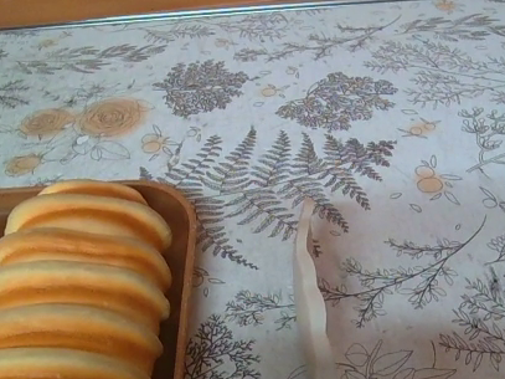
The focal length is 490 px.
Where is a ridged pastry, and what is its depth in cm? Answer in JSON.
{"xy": [98, 215], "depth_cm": 18.6}
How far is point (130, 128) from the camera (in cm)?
28.3
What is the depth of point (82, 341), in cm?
15.2
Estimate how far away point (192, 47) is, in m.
0.34
